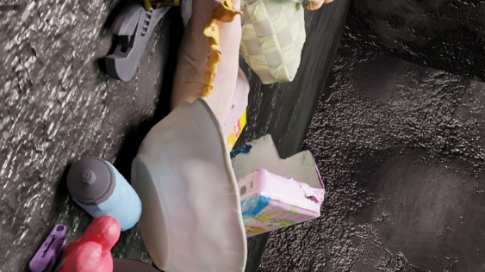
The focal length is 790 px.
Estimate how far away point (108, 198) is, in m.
0.614
